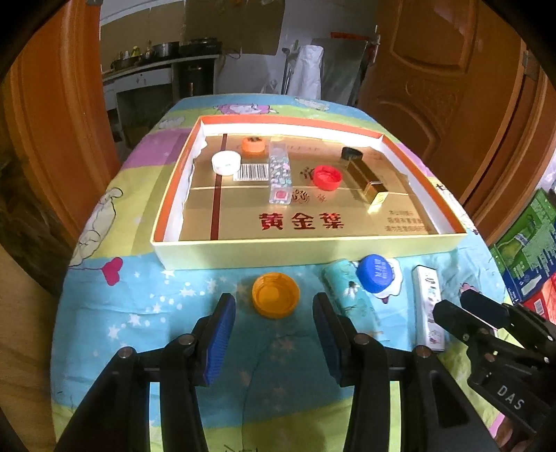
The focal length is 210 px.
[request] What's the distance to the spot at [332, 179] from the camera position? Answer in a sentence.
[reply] I'd estimate 215 millimeters.
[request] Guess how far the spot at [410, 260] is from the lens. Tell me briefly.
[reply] Maybe 175 millimeters.
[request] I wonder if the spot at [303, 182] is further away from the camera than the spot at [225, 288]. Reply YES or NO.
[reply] YES
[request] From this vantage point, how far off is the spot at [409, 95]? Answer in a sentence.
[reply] The depth is 569 millimeters.
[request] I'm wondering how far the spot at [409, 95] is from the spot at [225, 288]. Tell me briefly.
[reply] roughly 945 millimeters
